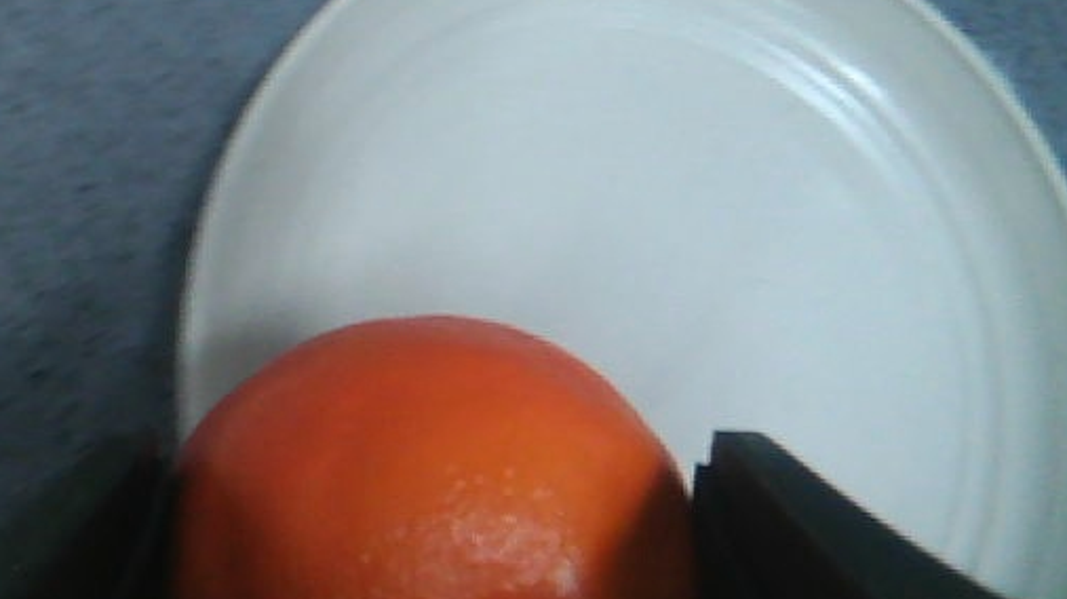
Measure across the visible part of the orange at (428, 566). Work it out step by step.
Actual span ≈ 5.3 cm
Endpoints: (173, 566), (692, 566)
Span in the image = 692 - 173 = 519 px
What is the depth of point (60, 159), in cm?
20.9
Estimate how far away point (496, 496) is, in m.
0.098
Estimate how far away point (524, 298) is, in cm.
22.4
